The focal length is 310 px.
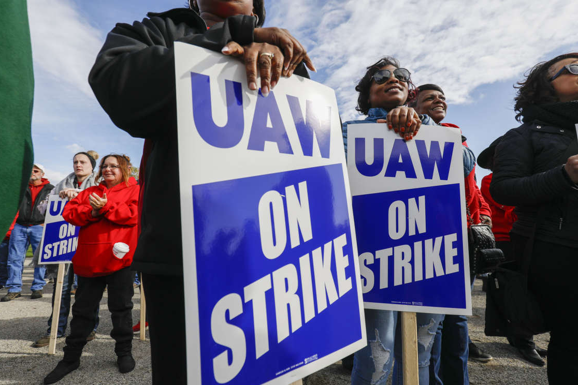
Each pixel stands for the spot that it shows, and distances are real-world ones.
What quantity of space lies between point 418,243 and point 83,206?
2814 mm

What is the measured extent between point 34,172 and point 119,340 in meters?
4.56

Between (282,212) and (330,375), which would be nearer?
(282,212)

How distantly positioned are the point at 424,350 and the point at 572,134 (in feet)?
4.41

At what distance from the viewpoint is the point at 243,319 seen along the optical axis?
738 millimetres

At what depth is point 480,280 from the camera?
26.2 feet

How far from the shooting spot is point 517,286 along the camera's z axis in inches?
61.0

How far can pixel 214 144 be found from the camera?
77cm

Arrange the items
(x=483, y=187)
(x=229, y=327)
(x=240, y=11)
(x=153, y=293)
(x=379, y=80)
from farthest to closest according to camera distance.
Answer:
1. (x=483, y=187)
2. (x=379, y=80)
3. (x=240, y=11)
4. (x=153, y=293)
5. (x=229, y=327)

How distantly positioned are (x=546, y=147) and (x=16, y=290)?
784cm

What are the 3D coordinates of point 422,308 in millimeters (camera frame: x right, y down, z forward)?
(621, 537, 1476)

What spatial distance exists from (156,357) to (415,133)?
1449mm

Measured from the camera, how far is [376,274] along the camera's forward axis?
1.50 meters

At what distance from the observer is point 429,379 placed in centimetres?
199

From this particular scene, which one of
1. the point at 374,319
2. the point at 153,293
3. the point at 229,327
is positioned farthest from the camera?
the point at 374,319

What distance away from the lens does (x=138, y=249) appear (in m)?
0.86

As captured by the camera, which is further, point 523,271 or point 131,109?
point 523,271

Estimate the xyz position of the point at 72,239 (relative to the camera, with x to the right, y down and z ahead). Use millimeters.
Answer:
(-2428, 524, 3488)

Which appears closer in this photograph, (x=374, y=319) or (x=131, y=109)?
(x=131, y=109)

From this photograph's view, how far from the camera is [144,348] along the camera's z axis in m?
3.41

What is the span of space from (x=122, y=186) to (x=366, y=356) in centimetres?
266

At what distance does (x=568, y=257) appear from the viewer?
4.77 feet

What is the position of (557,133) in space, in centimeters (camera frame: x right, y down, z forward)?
(138, -30, 164)
